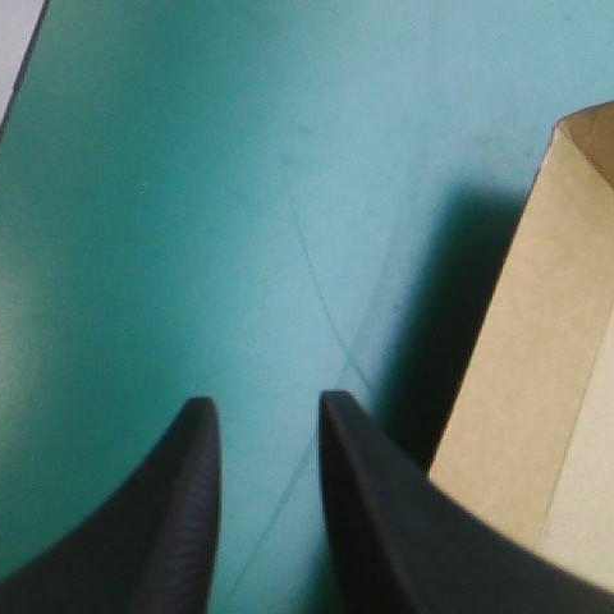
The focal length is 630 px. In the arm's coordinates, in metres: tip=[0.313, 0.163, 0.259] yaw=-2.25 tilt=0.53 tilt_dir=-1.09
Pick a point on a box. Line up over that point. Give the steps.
Box: at (558, 448)
Going straight down, the gripper lands at: (177, 387)
Gap right in the image: about 0.192 m
Gap up in the image: about -0.036 m
Image right, in the arm's axes = (cos(yaw), sin(yaw)) = (cos(-2.25), sin(-2.25)) = (-0.628, -0.778)
Image up, in the arm's axes = (-sin(yaw), cos(yaw)) = (0.778, -0.628)
Move = gap right * image right + gap up * image up = 0.192 * (-0.628, -0.778) + (-0.036) * (0.778, -0.628) = (-0.149, -0.127) m
Target = tip + move = (0.313, 0.163) + (-0.149, -0.127) = (0.164, 0.036) m
Distance to move = sqrt((-0.149)^2 + (-0.127)^2) = 0.196 m
Lined up already (within 0.02 m)? 0.196 >= 0.02, so no
